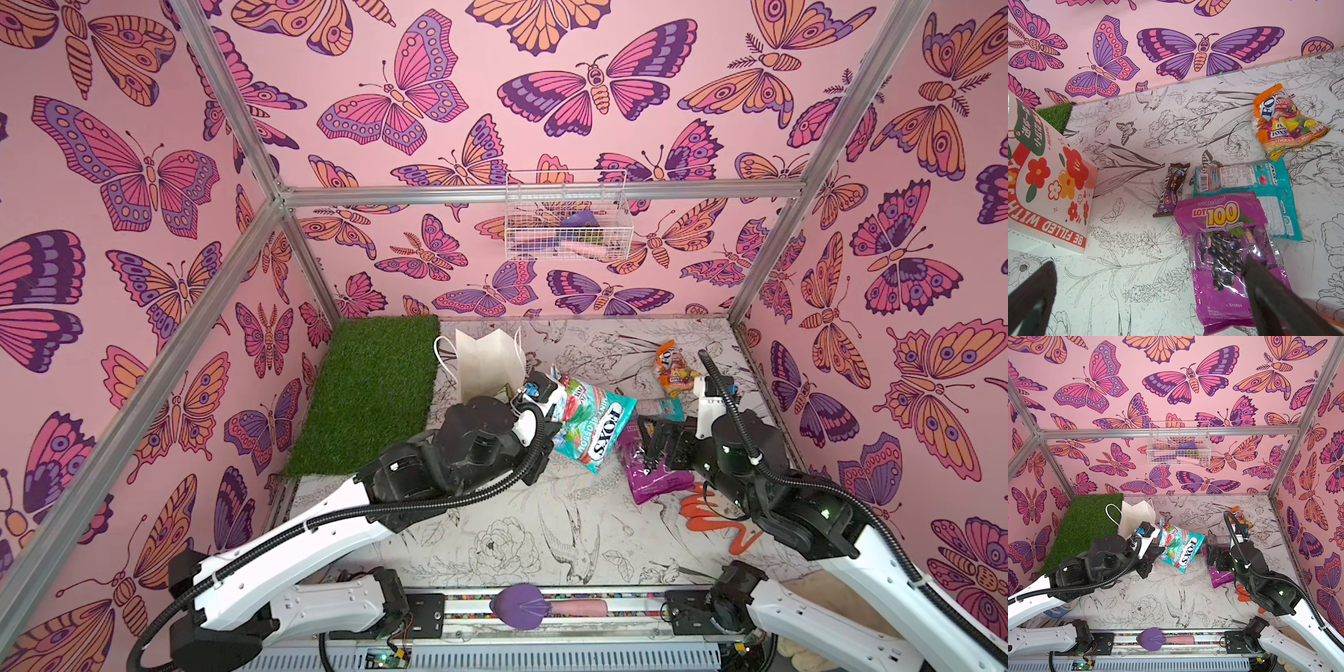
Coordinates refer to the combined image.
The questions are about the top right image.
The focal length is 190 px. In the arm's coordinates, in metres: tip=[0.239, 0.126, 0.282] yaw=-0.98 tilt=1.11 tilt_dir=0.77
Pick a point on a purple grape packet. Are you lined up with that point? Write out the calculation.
Purple grape packet: at (1225, 255)
Going straight down, the gripper lands at: (1205, 296)
Error right in the image ≈ 0.038 m
Error up in the image ≈ 0.042 m
Image right, in the arm's axes = (cos(yaw), sin(yaw)) = (cos(-0.98), sin(-0.98)) = (0.557, -0.830)
Image up, in the arm's axes = (-sin(yaw), cos(yaw)) = (0.830, 0.557)
Move = error right × image right + error up × image up = 0.038 × (0.557, -0.830) + 0.042 × (0.830, 0.557) = (0.056, -0.008) m
New position = tip + move = (0.239, 0.126) + (0.056, -0.008) = (0.295, 0.118) m
Distance to move = √(0.056² + (-0.008)²) = 0.057 m
Lined up (within 0.02 m)? 0.057 ≥ 0.02, so no
